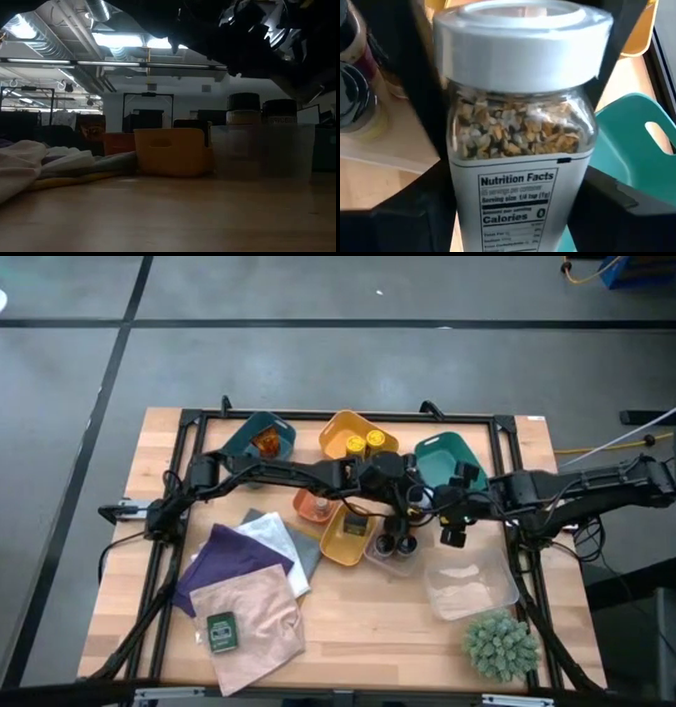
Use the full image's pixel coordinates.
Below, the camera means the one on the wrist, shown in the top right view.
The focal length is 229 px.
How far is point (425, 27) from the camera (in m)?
0.067
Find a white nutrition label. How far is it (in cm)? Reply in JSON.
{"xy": [515, 203], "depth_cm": 7.2}
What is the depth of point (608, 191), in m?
0.068
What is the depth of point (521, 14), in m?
0.065
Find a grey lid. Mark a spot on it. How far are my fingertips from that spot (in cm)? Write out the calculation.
Where the fingertips would meet: at (505, 165), depth ≈ 10.9 cm
Grey lid: at (522, 31), depth ≈ 5.1 cm
Ahead = object depth - fingertip depth = 5.1 - 10.9 = -5.8 cm
Right of the fingertips ≈ -0.2 cm
Down from the fingertips ≈ -4.0 cm
Total distance = √(ahead² + right² + down²) = √((-5.8)² + (-0.2)² + (-4.0)²) = 7.0 cm
